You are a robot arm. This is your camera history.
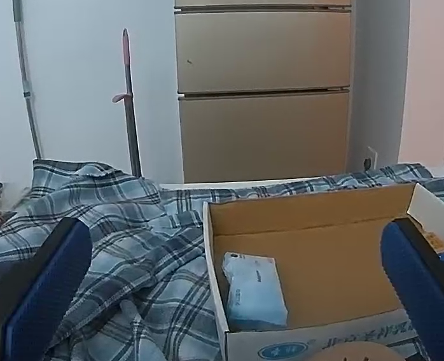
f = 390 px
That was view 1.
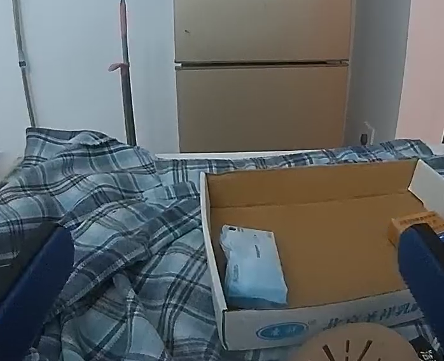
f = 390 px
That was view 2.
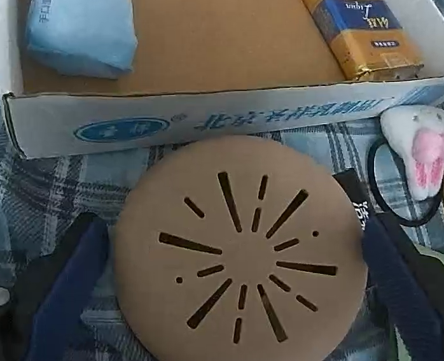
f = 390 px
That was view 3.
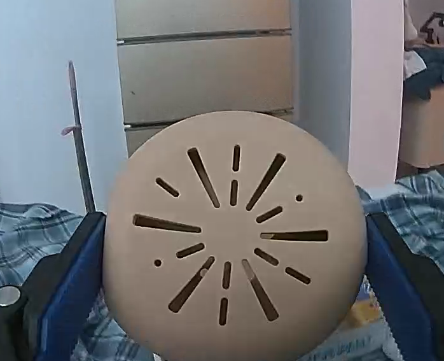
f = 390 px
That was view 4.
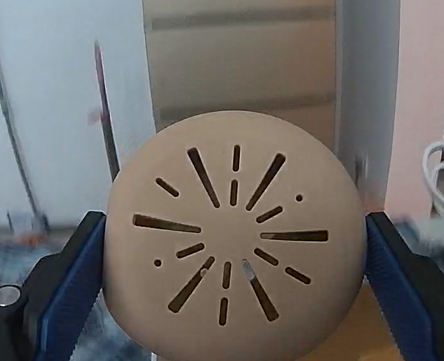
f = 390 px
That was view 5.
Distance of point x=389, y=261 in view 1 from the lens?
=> About 106 millimeters
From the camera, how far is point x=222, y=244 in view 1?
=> About 383 millimeters
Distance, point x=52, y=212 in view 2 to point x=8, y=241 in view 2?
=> About 65 millimeters
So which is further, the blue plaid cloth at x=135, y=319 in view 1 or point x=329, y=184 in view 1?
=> Point x=329, y=184 in view 1
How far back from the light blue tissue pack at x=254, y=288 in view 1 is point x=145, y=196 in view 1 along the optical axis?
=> About 204 millimeters
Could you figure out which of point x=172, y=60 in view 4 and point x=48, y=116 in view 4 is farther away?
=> Point x=48, y=116 in view 4
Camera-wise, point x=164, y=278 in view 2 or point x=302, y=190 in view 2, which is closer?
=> Point x=164, y=278 in view 2
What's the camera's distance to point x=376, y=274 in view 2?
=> About 298 millimeters
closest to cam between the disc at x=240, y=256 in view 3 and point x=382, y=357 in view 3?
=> The disc at x=240, y=256 in view 3
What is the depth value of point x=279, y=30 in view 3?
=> About 198 millimeters
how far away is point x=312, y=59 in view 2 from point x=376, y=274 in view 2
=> About 909 millimeters
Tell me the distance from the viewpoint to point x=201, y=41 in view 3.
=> About 175 millimeters
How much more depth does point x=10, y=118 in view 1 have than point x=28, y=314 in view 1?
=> About 1509 millimeters
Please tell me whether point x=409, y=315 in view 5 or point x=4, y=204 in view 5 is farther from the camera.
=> Point x=4, y=204 in view 5
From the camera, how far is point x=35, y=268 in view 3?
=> About 87 millimeters
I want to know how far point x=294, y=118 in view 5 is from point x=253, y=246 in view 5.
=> About 1021 millimeters
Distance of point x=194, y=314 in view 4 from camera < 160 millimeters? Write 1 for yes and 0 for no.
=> 1
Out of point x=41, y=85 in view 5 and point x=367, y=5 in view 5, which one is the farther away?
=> Point x=41, y=85 in view 5
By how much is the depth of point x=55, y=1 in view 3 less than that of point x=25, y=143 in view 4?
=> 1435 millimeters
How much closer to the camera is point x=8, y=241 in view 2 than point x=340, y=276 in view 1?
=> 62 millimeters
